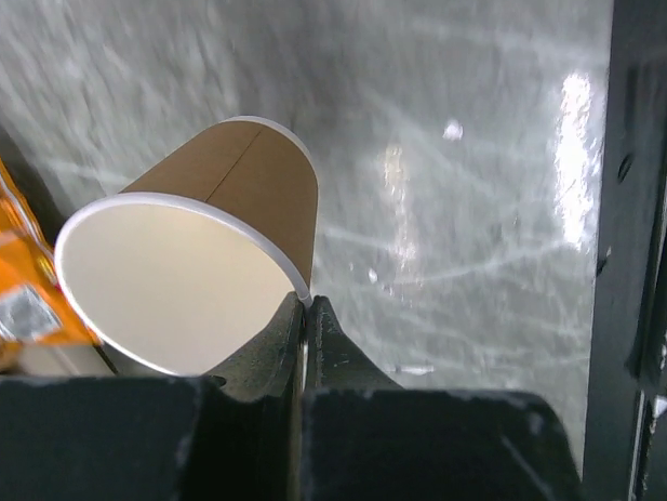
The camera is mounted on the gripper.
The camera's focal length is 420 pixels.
The range from the camera to the point at (275,248) is 12.3 cm.
The point at (2,485) sits 2.9 cm from the camera.
The camera's distance to the point at (90,485) comes out to 2.9 cm.
